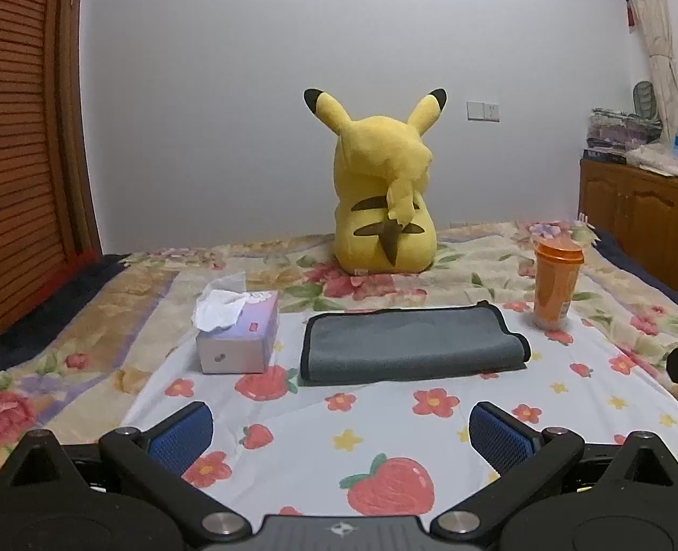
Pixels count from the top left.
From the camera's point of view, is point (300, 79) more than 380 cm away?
no
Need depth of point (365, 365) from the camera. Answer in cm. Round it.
48 cm
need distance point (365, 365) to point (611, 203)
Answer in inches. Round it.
70 in
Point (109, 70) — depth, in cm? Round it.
156 cm
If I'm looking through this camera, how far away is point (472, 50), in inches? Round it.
65 in
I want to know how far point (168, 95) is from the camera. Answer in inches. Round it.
64 in
